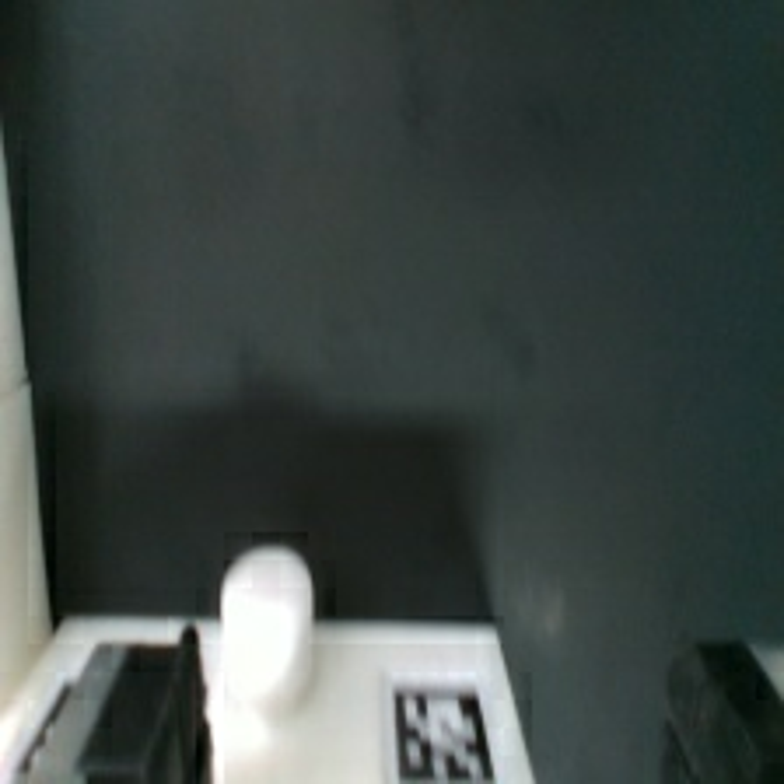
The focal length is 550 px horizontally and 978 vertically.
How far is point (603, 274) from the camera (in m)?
0.134
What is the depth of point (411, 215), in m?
0.129
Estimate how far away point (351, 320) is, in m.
0.133
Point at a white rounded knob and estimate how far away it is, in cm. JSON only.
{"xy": [267, 593], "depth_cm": 11.6}
